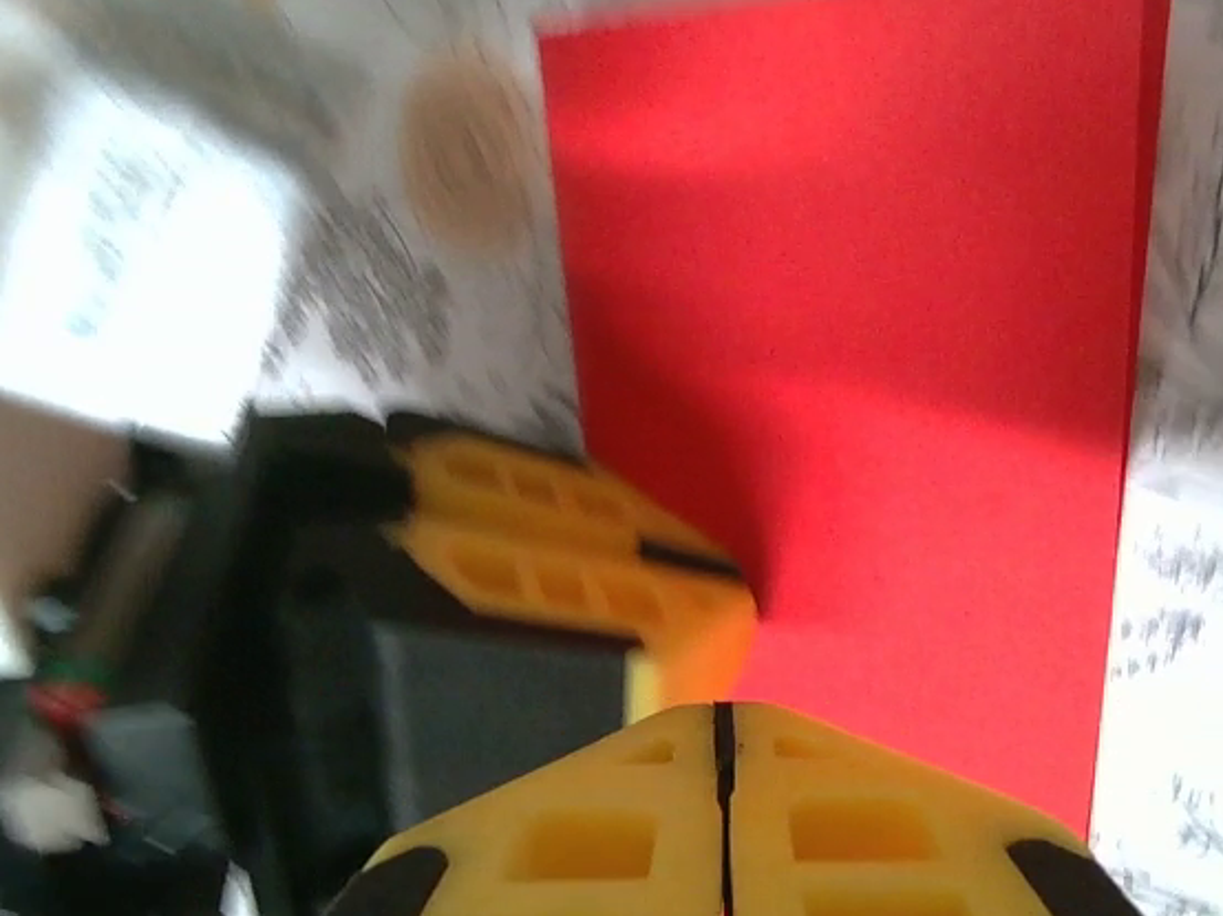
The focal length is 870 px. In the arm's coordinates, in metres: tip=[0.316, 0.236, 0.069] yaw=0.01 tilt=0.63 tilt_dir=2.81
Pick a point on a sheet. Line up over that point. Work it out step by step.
Sheet: pixel (884, 329)
Spot straight below the gripper: (918, 564)
Gap right in the picture ≈ -0.006 m
Gap up in the picture ≈ 0.038 m
Picture right, in the arm's axes = (cos(yaw), sin(yaw)) = (cos(0.01), sin(0.01)) = (1.000, 0.010)
Picture up, in the arm's axes = (-sin(yaw), cos(yaw)) = (-0.010, 1.000)
Move = gap right * picture right + gap up * picture up = -0.006 * (1.000, 0.010) + 0.038 * (-0.010, 1.000) = (-0.006, 0.038) m
New position = tip + move = (0.316, 0.236) + (-0.006, 0.038) = (0.310, 0.274) m
Distance to move = sqrt((-0.006)^2 + 0.038^2) = 0.038 m
Lined up already (within 0.02 m)? 0.038 >= 0.02, so no
